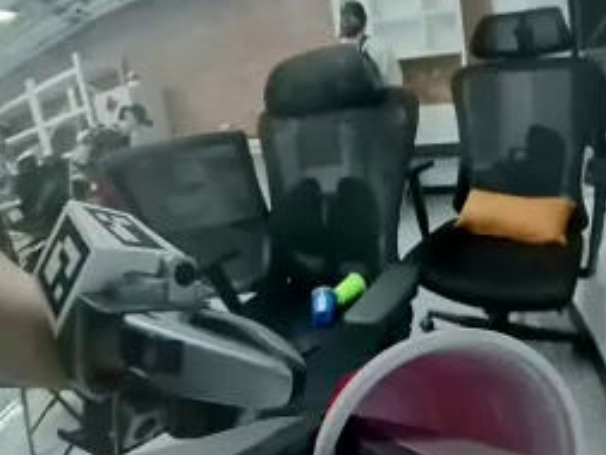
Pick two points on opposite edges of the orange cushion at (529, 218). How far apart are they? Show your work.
Physical size ≈ 34.7 cm
Opposite edges: (461, 212), (568, 222)
Size in the image = √((568 − 461)² + (222 − 212)²) = 107 px
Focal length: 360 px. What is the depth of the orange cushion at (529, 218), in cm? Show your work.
Distance from the camera = focal length × physical size ÷ size in the image = 360 × 34.7 ÷ 107 = 116.7 cm
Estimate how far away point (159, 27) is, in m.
3.103
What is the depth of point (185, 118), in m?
3.437
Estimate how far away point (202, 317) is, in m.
0.230
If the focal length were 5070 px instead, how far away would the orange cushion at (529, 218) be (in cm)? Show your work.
Distance from the camera = focal length × physical size ÷ size in the image = 5070 × 34.7 ÷ 107 = 1644.2 cm
